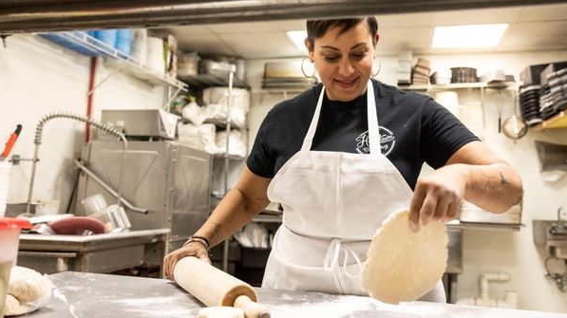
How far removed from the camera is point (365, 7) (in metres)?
0.49

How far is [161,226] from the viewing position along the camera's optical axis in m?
3.09

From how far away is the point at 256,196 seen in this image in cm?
161

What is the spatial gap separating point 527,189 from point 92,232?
3832 millimetres

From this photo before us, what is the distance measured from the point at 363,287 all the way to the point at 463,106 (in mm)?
3657

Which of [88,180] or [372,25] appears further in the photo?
[88,180]

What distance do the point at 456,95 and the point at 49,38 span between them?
11.4 feet

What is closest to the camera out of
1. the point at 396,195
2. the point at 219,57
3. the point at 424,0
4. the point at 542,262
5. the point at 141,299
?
the point at 424,0

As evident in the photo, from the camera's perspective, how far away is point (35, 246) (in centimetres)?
210

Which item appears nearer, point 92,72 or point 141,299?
point 141,299

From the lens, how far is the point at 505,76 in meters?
3.74

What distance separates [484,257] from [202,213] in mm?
2799

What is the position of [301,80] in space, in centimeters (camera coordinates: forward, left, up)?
(444, -20, 86)

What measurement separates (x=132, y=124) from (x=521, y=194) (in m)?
2.98

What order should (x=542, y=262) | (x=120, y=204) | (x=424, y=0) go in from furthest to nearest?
(x=542, y=262)
(x=120, y=204)
(x=424, y=0)

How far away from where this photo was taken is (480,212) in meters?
3.59

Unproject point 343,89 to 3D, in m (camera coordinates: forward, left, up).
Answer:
(1.38, -0.21, 0.24)

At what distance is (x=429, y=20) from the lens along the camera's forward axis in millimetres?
3454

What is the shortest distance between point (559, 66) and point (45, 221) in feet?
12.6

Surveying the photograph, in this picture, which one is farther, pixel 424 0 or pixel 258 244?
pixel 258 244

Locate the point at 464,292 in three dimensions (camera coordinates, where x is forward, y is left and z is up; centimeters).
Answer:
(393, -182, -134)

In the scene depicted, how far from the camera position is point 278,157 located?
1.48 metres

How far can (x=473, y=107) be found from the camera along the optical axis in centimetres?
402
